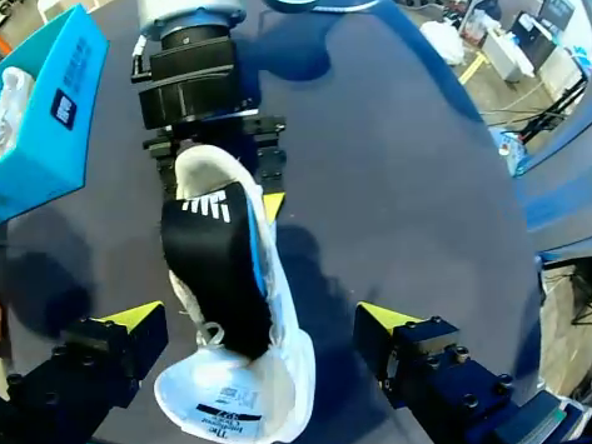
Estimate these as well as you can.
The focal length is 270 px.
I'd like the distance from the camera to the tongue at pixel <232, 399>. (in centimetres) 12.9
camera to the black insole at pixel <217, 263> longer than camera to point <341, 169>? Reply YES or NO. NO
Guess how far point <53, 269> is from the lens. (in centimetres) 26.4
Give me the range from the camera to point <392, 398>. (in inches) 2.8
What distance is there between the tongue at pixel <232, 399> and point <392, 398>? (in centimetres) 10.2
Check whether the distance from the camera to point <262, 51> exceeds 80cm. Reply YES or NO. NO
